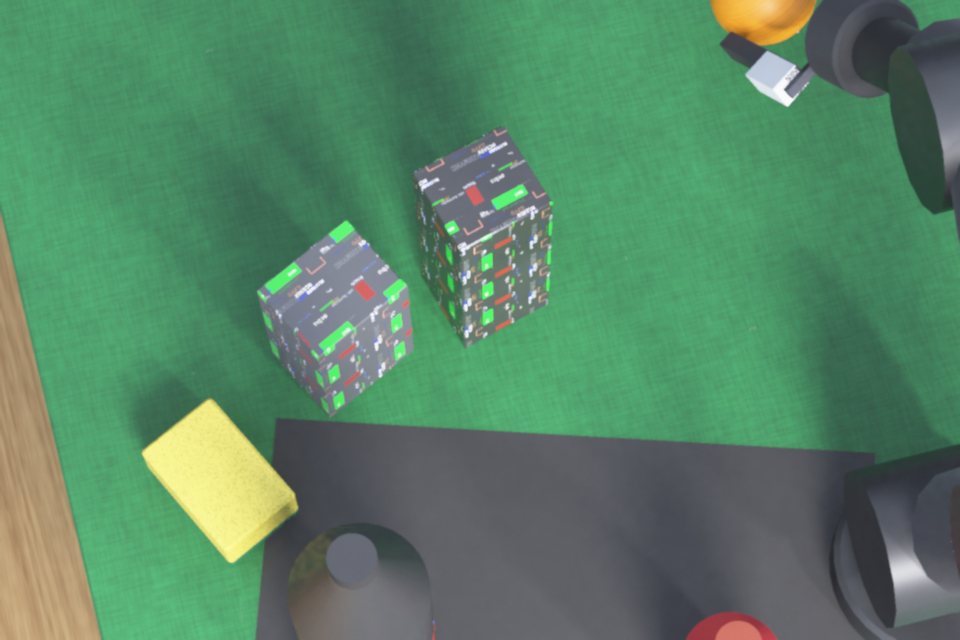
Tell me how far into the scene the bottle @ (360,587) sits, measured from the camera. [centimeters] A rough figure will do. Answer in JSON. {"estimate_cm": 152}
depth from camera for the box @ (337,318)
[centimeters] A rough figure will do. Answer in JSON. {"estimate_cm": 176}
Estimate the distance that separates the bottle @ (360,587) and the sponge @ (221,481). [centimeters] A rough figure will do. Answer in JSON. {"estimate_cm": 32}
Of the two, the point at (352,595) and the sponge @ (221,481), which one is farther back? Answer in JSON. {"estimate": "sponge @ (221,481)"}
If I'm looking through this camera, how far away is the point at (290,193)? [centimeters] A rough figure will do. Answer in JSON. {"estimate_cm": 193}
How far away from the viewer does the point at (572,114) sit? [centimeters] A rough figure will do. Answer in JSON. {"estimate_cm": 195}
